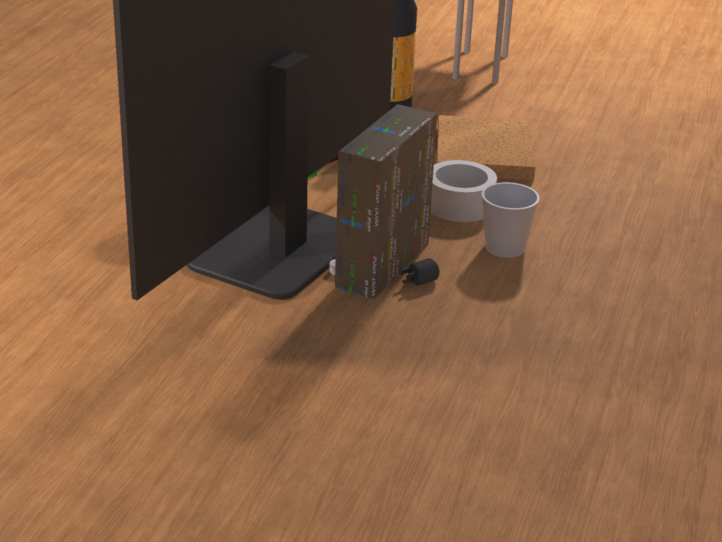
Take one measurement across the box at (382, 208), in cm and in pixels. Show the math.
Actual size ≈ 24.3 cm
Edge pixels: (376, 296), (389, 111)
Size in pixels = √((389 - 376)² + (296 - 111)²) = 185 px
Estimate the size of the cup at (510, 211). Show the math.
Actual size ≈ 10.4 cm
Edge pixels: (510, 183), (510, 257)
Size in pixels = 257 - 183 = 74 px
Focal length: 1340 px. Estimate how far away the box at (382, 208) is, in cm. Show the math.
Depth = focal length × actual size / size in pixels = 1340 × 24.3 / 185 = 176.0 cm
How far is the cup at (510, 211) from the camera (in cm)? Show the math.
Depth = focal length × actual size / size in pixels = 1340 × 10.4 / 74 = 188.3 cm
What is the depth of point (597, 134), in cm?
218.8
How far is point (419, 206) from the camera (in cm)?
178.7
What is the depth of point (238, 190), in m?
1.689
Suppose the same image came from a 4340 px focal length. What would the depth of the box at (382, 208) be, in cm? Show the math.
Depth = focal length × actual size / size in pixels = 4340 × 24.3 / 185 = 570.1 cm
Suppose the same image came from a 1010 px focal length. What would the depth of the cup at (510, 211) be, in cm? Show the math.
Depth = focal length × actual size / size in pixels = 1010 × 10.4 / 74 = 141.9 cm
